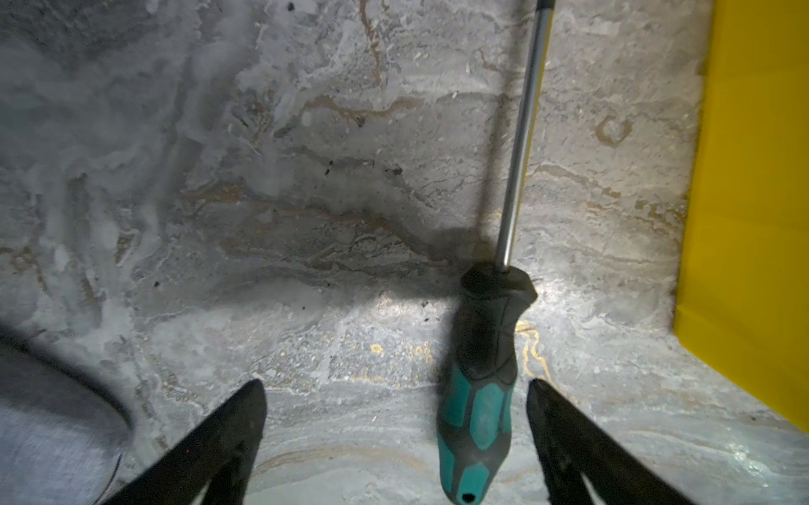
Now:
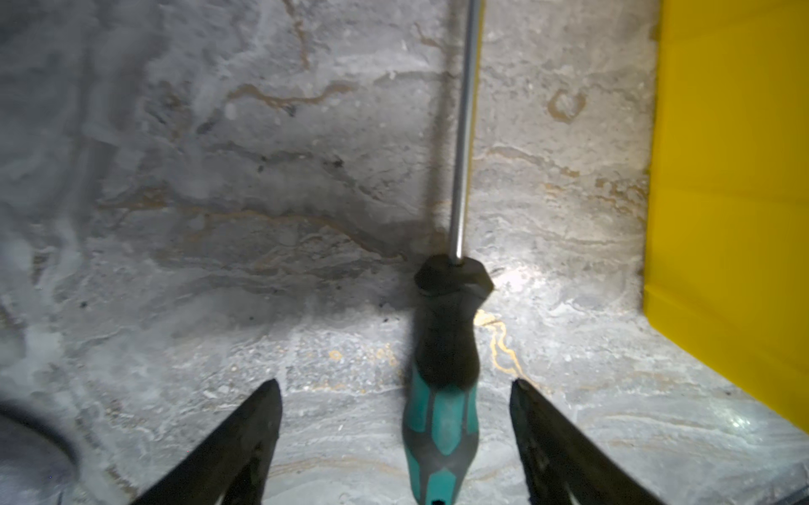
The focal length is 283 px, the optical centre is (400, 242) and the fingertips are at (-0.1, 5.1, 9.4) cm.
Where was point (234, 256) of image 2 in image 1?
[294, 249]
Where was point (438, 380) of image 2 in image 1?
[480, 378]
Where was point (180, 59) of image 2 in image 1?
[267, 71]
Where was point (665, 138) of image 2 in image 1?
[705, 166]
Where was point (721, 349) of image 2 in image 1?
[752, 365]
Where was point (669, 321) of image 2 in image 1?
[700, 339]
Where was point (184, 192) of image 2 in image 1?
[257, 188]
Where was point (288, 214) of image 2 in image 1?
[347, 214]
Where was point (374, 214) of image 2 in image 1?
[425, 220]
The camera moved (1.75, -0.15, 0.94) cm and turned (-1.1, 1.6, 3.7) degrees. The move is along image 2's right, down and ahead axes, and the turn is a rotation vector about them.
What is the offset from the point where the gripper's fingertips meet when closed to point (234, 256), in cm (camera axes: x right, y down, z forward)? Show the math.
Match in image 1: (294, 249)
Lens distortion: small
Without the rotation = (294, 249) rotated by (1.1, -1.6, -3.7) degrees = (285, 251)
Disparity in x = 285 - 234 = 51 px
Pixels from centre = 285 - 400 = -115 px
Depth = (focal length · move right - pixels from centre · move ahead) / disparity = (283 · 1.75 - (-115) · 0.94) / 51 = (495.25 - (-108.1)) / 51 = 603.35 / 51 = 11.8 cm
Right of the camera = (x - centre x) · depth / focal length = (234 - 400) · 11.8 / 283 = -6.9 cm
Down from the camera = (y - centre y) · depth / focal length = (256 - 242) · 11.8 / 283 = 0.6 cm
Offset = (right, down, depth) - fingertips = (-6.9, 0.6, 11.8) - (-0.1, 5.1, 9.4) = (-6.8, -4.5, 2.4) cm
Between the fingers? no
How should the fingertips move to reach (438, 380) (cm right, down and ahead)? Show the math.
Match in image 1: (480, 378)
Lens distortion: small
Without the rotation = (480, 378) rotated by (1.1, -1.6, -3.7) degrees = (479, 365)
Disparity in x = 479 - 438 = 41 px
Pixels from centre = 479 - 400 = 79 px
Depth = (focal length · move right - pixels from centre · move ahead) / disparity = (283 · 1.75 - 79 · 0.94) / 41 = (495.25 - 74.26) / 41 = 420.99 / 41 = 10.3 cm
Right of the camera ≈ 1.4 cm
Down from the camera ≈ 4.7 cm
Offset = (right, down, depth) - fingertips = (1.4, 4.7, 10.3) - (-0.1, 5.1, 9.4) = (1.5, -0.4, 0.9) cm
Between the fingers? maybe
